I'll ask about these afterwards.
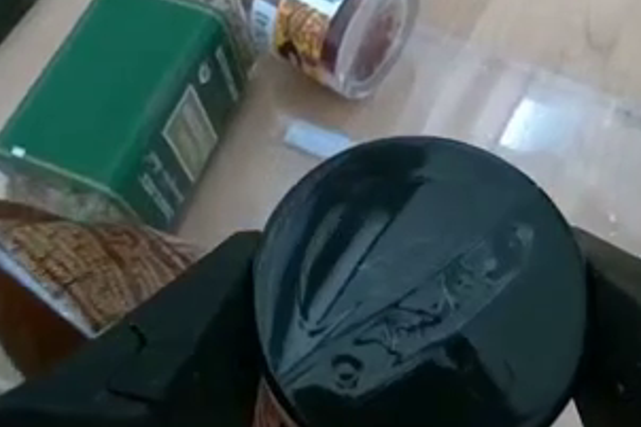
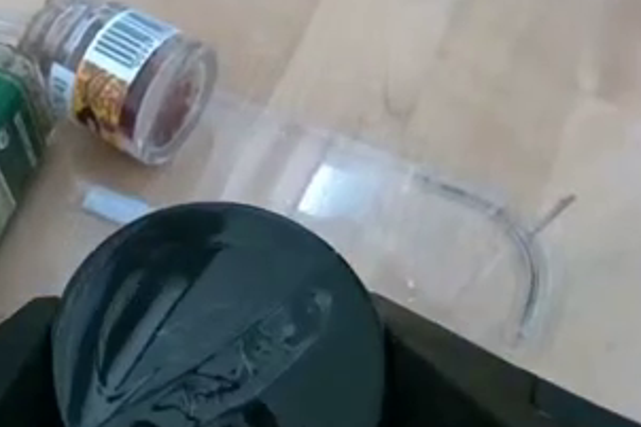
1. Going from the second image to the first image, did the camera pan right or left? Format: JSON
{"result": "left"}
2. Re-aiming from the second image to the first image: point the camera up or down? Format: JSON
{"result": "down"}
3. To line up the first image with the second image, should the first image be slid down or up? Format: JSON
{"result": "down"}
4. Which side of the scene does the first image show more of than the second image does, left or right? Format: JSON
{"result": "left"}
